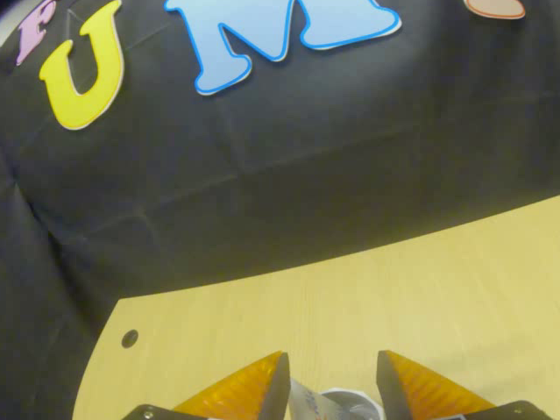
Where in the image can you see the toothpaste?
(314, 406)

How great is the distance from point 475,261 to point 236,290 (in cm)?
37.4

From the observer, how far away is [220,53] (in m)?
0.384

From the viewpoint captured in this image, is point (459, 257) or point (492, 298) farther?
point (459, 257)

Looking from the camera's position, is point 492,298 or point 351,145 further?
point 351,145

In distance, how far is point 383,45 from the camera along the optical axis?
0.333 m

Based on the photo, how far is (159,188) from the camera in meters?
0.519

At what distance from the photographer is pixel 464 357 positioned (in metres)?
0.222

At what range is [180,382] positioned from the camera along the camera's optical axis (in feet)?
1.010

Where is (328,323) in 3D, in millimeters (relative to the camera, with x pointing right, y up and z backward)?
(59, -161, -337)

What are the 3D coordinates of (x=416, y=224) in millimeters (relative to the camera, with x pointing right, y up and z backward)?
(244, -24, -477)

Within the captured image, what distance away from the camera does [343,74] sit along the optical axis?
0.372 m

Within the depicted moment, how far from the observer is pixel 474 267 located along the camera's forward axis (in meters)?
0.326

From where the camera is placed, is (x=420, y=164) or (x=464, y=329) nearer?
(x=464, y=329)

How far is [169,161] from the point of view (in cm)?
49.2

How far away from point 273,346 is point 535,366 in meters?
0.316

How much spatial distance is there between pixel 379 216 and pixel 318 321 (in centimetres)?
23.9

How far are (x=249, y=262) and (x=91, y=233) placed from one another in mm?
412
